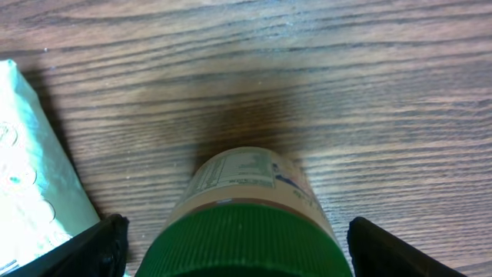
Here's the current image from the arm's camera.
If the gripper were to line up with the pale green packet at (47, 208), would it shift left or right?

left

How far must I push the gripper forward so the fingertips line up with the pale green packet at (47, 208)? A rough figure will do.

0.02m

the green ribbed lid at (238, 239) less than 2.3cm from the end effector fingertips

no

